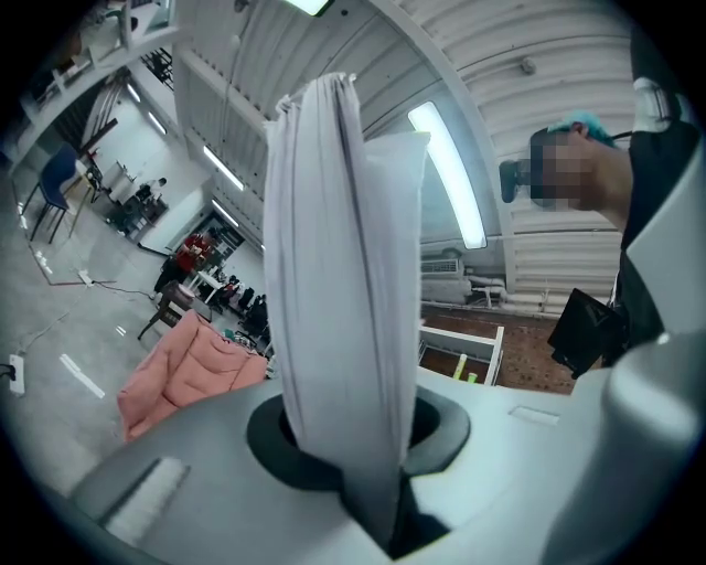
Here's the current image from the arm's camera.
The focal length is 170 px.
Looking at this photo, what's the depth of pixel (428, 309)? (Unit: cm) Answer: ~249 cm
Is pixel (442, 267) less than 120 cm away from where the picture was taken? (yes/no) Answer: no
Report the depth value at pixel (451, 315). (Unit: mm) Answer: ~2180 mm
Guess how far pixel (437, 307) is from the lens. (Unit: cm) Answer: ~241 cm
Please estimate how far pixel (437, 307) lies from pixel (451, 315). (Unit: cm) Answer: ~27 cm
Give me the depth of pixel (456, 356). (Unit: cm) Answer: ~176 cm
